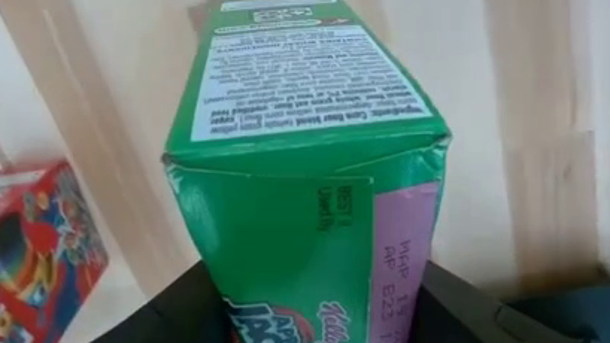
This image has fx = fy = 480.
pixel (543, 306) vs pixel (394, 128) farther:
pixel (543, 306)
true distance pixel (258, 240) to pixel (543, 306):
0.247 m
pixel (255, 327) depth from viewpoint:
0.084 m
pixel (91, 203) depth estimate:
0.272 m
depth of pixel (588, 200):
0.269 m
pixel (258, 240) distance to camera:
0.074 m
pixel (536, 142) camera depth:
0.256 m
